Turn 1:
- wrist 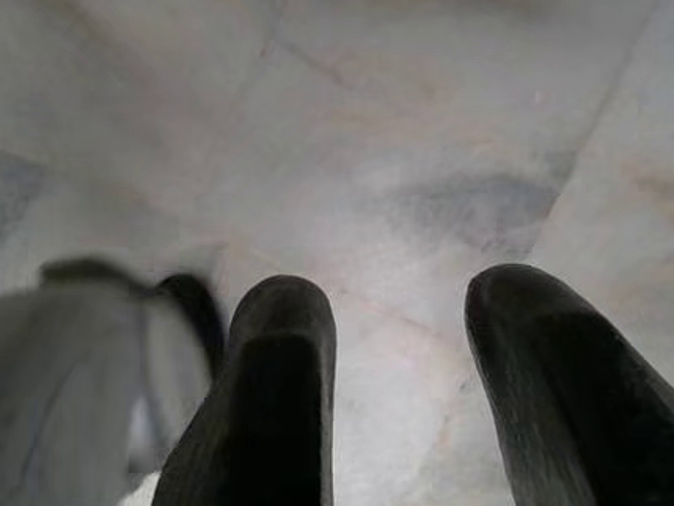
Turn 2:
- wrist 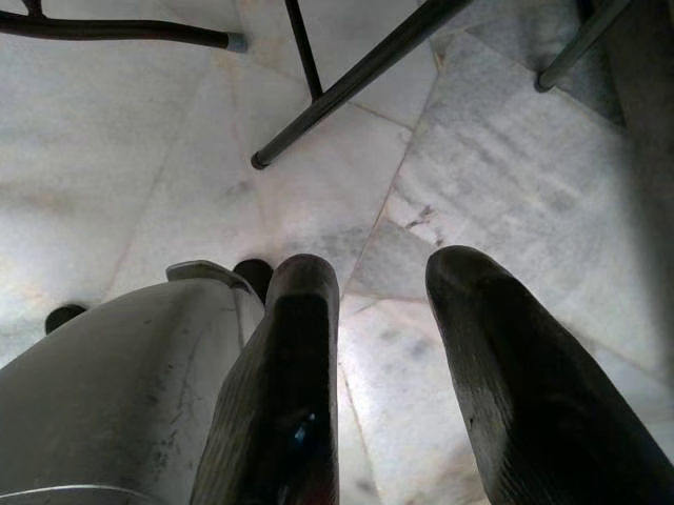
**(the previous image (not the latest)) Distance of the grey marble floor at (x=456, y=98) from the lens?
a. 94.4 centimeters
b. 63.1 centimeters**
b.

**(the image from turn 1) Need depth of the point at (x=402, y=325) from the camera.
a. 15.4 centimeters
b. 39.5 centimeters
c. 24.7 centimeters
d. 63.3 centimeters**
d.

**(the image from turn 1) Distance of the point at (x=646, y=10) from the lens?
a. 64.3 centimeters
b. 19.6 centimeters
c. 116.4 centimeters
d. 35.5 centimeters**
a.

